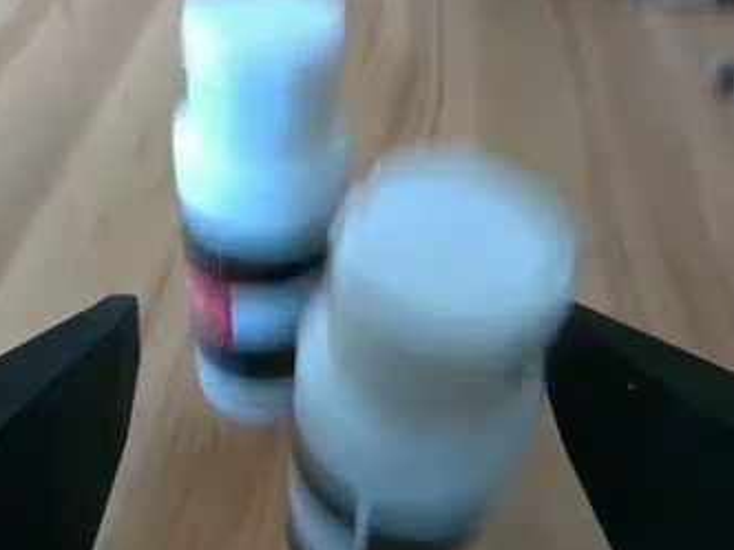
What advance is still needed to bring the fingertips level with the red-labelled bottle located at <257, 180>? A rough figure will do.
2 centimetres

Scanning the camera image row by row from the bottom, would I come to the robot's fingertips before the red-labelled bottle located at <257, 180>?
Yes

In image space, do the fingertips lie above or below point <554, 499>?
Above

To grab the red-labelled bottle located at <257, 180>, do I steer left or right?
Left

